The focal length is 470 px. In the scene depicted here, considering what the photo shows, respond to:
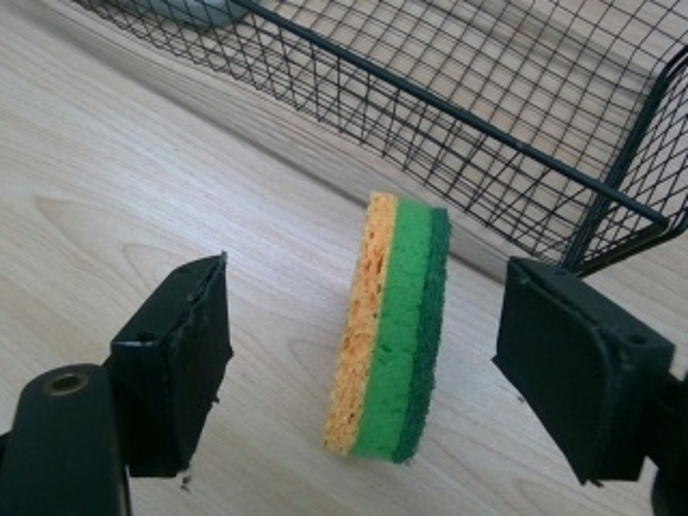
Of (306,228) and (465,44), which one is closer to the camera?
(306,228)

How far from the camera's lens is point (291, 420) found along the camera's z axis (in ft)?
0.69

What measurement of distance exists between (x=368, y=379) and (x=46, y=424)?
0.08 meters

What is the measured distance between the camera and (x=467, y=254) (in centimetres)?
23.5

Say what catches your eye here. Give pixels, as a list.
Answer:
- black wire basket (469, 130)

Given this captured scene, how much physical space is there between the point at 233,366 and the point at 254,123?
0.425 feet

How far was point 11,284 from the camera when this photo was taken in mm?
224

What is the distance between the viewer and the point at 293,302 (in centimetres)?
22.6

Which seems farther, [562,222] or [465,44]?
[465,44]

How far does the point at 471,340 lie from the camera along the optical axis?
223 mm

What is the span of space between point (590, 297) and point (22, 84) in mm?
304

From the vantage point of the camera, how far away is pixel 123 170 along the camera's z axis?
24.3cm

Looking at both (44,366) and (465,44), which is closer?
(44,366)

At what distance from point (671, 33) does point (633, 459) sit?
297 mm

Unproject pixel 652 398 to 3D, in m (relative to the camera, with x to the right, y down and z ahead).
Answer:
(0.045, 0.021, 0.070)

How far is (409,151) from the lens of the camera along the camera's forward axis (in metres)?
0.25

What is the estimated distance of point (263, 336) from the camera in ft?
0.72

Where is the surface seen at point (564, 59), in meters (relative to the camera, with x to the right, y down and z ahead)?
(0.125, -0.113, 0.270)
